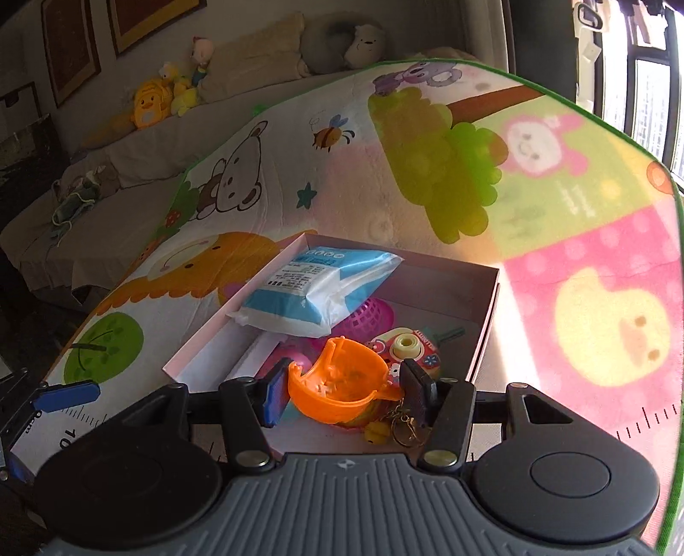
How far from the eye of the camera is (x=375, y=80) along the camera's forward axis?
0.48m

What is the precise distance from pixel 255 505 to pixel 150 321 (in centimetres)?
39.8

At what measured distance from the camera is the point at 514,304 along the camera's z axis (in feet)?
0.90

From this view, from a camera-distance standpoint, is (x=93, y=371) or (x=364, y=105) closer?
(x=93, y=371)

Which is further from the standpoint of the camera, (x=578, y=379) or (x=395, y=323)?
(x=395, y=323)

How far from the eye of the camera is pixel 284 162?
1.758 feet

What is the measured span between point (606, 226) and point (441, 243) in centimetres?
19.4

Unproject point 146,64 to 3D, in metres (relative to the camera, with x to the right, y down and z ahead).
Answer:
(-1.058, -1.184, 1.123)

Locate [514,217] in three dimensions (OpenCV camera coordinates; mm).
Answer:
(184, -78, 310)

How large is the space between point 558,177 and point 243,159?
610 mm

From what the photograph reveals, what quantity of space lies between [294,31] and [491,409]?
1329 mm

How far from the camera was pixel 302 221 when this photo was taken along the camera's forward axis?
48.9cm

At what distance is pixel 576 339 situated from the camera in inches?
8.77

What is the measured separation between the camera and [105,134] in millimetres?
1230

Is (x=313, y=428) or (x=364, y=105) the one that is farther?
(x=364, y=105)

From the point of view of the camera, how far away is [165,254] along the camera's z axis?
20.24 inches

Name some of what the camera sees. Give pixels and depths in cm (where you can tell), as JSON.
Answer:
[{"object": "orange half shell", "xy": [338, 377], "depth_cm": 13.2}, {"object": "pink box", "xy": [487, 308]}, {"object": "keychain", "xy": [398, 424], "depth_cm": 19.9}, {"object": "pink mesh ball", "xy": [372, 317]}, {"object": "blue-and-white packet", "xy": [316, 291], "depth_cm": 22.1}]

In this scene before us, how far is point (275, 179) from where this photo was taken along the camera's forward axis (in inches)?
21.78
